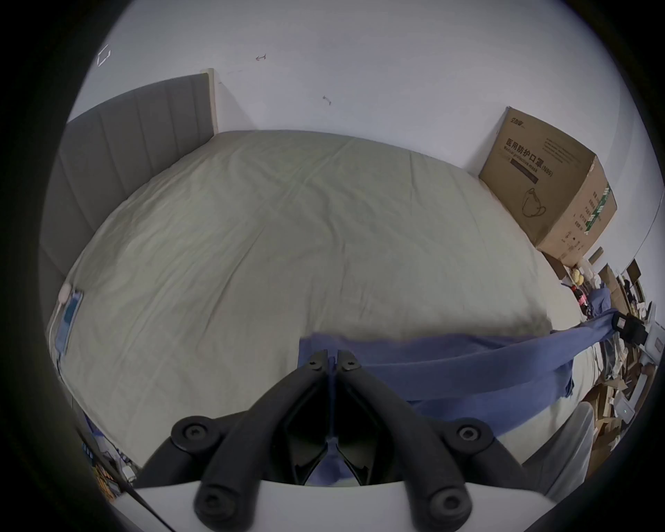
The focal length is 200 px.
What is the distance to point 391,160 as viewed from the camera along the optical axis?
66.0cm

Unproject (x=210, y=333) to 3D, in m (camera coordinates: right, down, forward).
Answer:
(-0.156, 0.085, 0.210)

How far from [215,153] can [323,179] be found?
46.6cm

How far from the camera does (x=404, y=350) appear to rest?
226mm

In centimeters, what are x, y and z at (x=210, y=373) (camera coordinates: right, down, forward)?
(-14.4, 12.6, 17.9)

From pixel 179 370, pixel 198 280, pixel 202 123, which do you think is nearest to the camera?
pixel 179 370

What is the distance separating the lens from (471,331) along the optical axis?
25.9 centimetres

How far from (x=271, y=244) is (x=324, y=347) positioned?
0.189 meters

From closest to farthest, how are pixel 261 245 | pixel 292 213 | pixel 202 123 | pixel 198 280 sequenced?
pixel 198 280
pixel 261 245
pixel 292 213
pixel 202 123

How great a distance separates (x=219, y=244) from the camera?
0.301 metres

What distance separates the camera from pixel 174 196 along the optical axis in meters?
0.380

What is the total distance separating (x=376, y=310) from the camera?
266 mm

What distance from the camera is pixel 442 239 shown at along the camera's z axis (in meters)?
0.390

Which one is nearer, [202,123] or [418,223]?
[418,223]

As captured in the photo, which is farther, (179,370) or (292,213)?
(292,213)

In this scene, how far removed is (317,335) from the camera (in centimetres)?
23.1

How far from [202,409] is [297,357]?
134mm

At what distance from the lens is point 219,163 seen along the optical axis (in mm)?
505

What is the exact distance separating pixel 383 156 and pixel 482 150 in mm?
687

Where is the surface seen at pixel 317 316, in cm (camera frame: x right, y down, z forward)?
(-2.0, 6.4, 24.9)

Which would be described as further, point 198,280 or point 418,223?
point 418,223

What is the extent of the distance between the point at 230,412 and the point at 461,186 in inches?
37.20

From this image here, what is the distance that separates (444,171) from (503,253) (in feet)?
1.631
